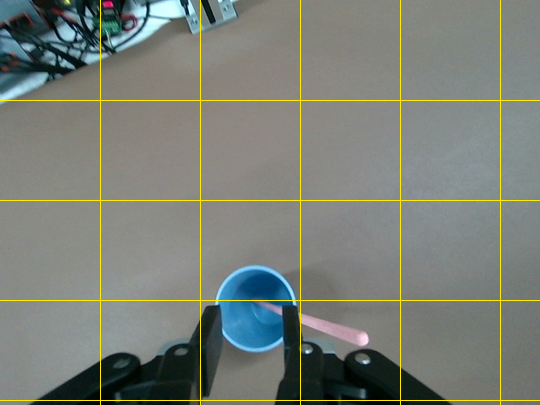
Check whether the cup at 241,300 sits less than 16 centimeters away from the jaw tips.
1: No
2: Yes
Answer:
1
